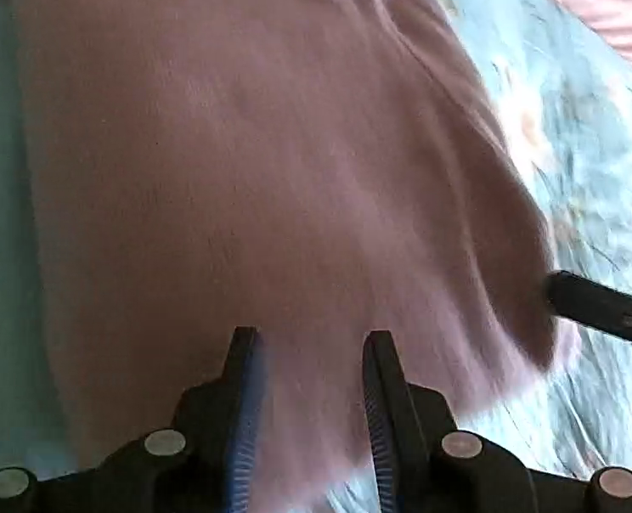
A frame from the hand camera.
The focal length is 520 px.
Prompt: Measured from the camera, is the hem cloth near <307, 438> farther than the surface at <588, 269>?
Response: no

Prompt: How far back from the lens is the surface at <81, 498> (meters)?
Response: 0.072 m

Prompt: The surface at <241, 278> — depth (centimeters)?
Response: 16.3 cm

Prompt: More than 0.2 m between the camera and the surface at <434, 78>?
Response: yes

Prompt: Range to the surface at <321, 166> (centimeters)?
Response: 19.3 cm

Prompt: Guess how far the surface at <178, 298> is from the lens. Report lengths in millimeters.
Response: 153 mm

